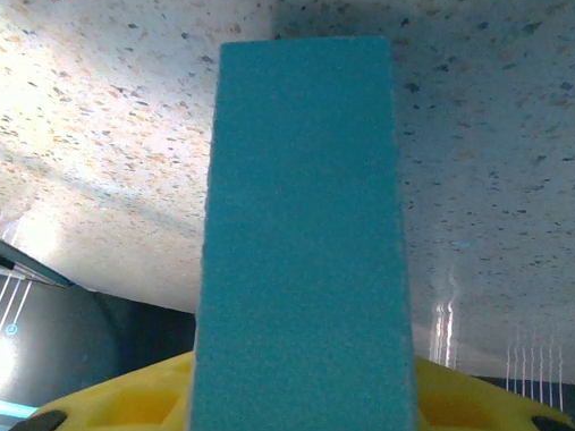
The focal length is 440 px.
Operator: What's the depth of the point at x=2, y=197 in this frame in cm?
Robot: Around 25.3 cm
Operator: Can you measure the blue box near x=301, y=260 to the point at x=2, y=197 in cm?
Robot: Around 25.5 cm
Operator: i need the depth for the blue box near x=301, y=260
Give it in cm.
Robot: Around 6.1 cm
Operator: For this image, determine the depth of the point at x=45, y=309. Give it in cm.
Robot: Around 77.5 cm
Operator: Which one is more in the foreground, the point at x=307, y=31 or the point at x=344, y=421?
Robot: The point at x=344, y=421
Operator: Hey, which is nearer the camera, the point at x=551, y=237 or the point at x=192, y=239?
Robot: The point at x=551, y=237
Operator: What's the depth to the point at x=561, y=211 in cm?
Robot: Around 12.9 cm
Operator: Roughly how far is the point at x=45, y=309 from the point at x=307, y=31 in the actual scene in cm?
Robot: Around 83.9 cm
